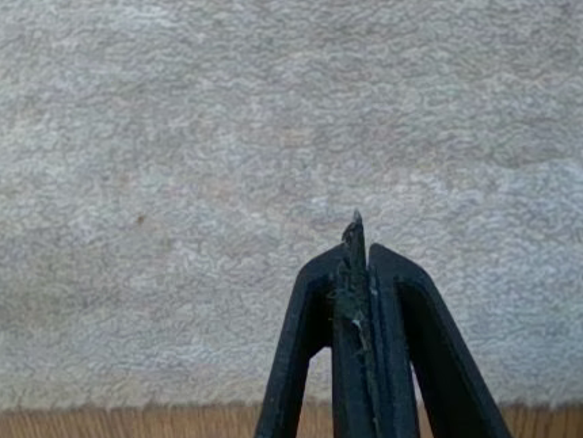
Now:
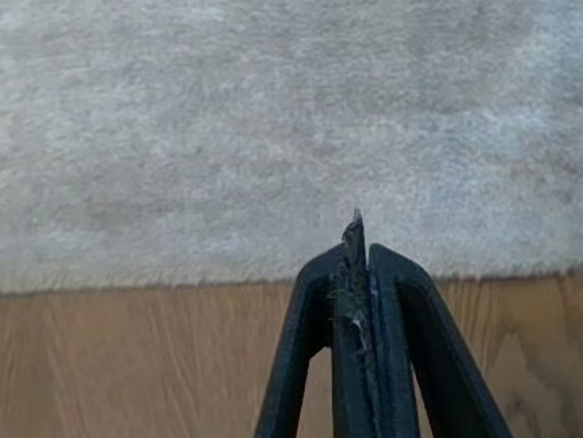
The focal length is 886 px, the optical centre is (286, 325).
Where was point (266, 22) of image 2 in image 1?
[238, 29]
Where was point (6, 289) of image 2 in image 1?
out of view
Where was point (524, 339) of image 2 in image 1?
out of view
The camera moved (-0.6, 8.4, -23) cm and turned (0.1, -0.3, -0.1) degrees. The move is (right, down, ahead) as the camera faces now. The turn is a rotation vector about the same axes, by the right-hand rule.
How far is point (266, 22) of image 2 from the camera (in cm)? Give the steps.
In image 1: (238, 29)
Lens distortion: small
With the camera's turn undone = (238, 29) rotated by (-0.1, 0.3, 0.1) degrees = (243, 31)
Parallax in x = 243 - 266 = -23 px
Pixels from centre = 243 - 286 = -43 px
Depth = (focal length · move right - pixels from centre · move ahead) / parallax = (886 · (-0.6) - (-43) · (-23)) / (-23) = (-531.6 - 989) / (-23) = -1520.6 / (-23) = 66.1 cm
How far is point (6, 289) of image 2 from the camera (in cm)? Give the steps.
In image 1: out of view, so can't triangulate
Depth by eye ≈ 75.7 cm
